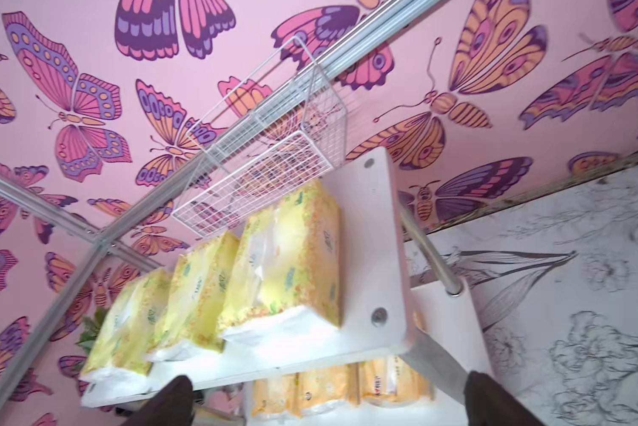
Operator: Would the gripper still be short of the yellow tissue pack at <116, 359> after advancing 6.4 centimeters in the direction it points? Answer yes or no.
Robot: Yes
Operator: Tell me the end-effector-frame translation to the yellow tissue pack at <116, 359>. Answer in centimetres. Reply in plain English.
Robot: In the tool frame, the offset from the fingertips to the yellow tissue pack at <116, 359> is 24.0 centimeters to the left, 17.8 centimeters down and 16.0 centimeters forward.
